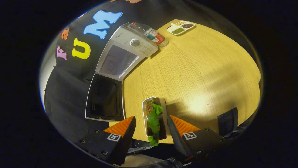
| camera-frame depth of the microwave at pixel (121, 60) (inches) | 16 |
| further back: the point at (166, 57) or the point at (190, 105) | point at (166, 57) |
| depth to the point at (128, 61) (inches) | 17 |
